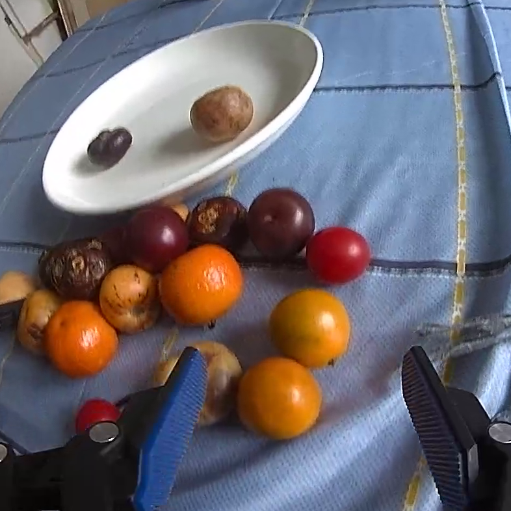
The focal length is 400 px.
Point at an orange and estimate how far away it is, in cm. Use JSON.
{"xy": [279, 396], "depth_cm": 16.1}
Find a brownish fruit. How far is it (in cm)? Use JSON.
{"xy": [216, 376], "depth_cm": 17.7}
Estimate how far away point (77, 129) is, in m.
0.333
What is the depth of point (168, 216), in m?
0.221
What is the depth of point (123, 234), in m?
0.225
